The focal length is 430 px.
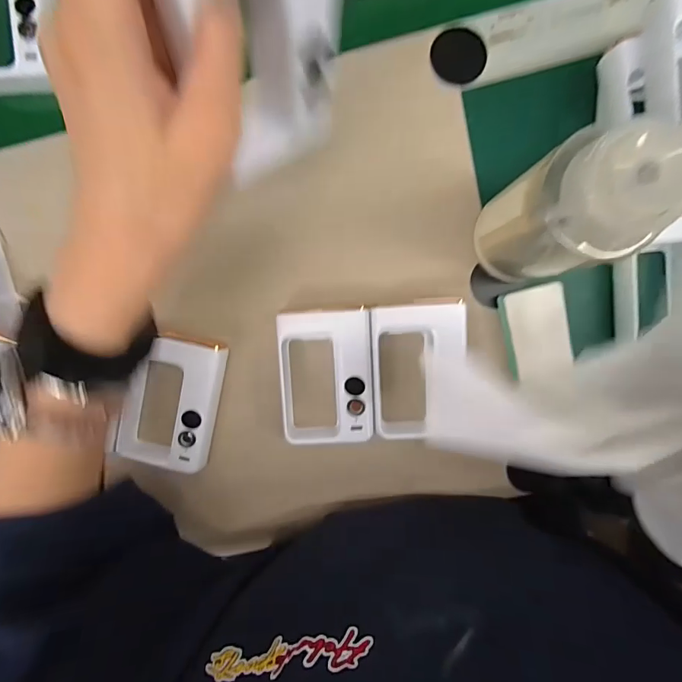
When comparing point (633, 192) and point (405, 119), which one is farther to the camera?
point (405, 119)

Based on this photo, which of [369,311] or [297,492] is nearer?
[369,311]

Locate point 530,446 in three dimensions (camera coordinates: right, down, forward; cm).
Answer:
(6.2, 3.5, 14.2)

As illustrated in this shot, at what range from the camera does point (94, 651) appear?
181mm

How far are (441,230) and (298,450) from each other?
20.2cm

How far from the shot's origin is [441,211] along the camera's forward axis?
1.044 ft

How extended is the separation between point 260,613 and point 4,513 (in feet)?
0.463

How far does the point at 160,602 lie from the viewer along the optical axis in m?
0.222

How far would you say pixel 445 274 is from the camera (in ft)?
1.071

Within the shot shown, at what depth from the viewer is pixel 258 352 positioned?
33.5 centimetres

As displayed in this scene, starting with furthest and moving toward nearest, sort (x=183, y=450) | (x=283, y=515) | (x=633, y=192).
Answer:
(x=283, y=515) > (x=183, y=450) > (x=633, y=192)

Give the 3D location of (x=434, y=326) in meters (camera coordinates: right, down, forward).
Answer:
(0.064, -0.009, 0.305)

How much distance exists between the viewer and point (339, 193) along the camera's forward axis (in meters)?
0.308

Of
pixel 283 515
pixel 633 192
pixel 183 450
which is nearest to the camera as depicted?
pixel 633 192

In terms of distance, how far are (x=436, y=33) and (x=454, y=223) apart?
126 mm

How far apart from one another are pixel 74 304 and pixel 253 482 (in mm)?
215

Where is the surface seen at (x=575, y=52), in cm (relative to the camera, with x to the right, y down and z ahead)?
(15.4, -18.9, 30.9)

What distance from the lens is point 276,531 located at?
0.338 m

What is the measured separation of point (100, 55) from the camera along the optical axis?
0.127m

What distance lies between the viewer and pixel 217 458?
1.087ft

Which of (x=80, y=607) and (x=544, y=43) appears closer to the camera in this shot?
(x=80, y=607)

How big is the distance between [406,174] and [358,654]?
11.39 inches

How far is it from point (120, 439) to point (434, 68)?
343mm
